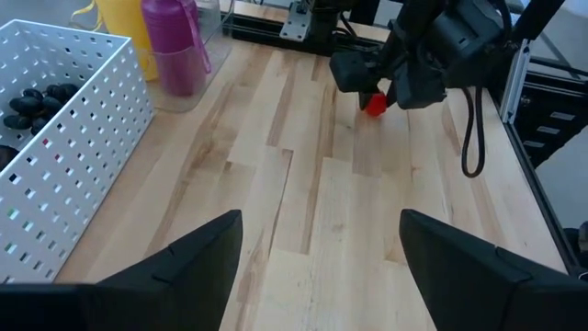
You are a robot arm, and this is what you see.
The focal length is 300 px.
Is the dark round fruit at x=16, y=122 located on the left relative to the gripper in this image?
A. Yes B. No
A. Yes
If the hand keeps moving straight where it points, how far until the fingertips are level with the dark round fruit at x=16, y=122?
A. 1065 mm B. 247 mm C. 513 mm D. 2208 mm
B. 247 mm
